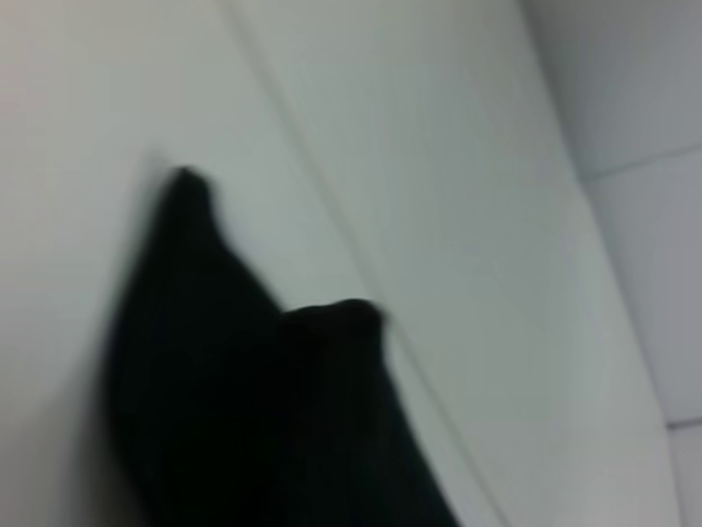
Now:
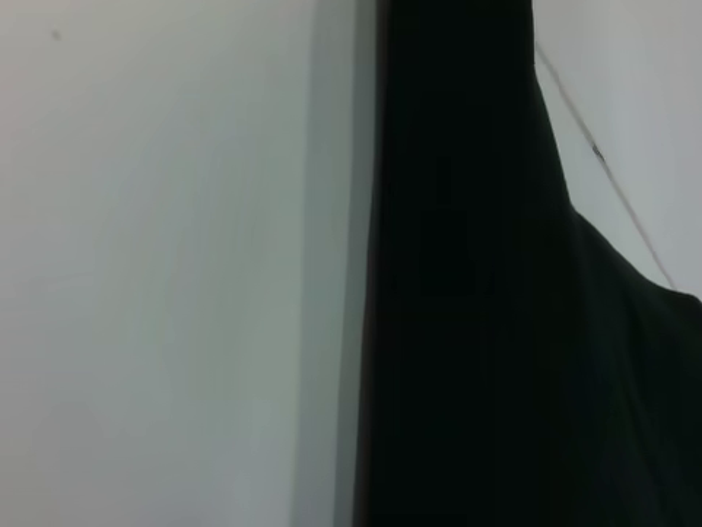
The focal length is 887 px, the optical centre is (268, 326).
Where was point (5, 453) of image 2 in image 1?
out of view
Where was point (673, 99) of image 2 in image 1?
out of view
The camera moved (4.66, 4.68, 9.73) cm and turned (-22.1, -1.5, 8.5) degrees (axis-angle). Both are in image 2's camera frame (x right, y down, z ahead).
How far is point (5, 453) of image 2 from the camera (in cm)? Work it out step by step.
Same point in image 1: out of view, so can't triangulate
Depth ≈ 12.8 cm
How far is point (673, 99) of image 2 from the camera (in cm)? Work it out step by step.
Same point in image 1: out of view, so can't triangulate
Depth ≈ 66.7 cm
